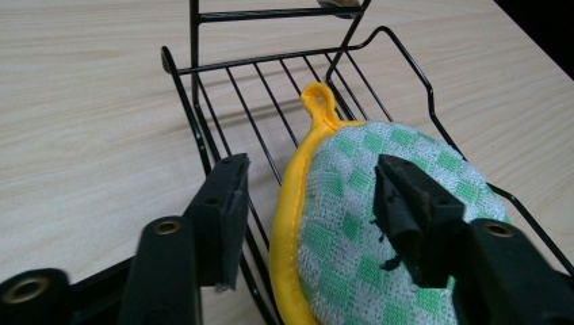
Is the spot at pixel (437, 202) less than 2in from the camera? no
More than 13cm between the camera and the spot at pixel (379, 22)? yes
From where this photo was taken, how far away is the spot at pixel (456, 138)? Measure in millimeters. 242mm
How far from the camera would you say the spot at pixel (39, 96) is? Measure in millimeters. 167mm
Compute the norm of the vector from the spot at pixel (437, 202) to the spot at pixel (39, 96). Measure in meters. 0.207m
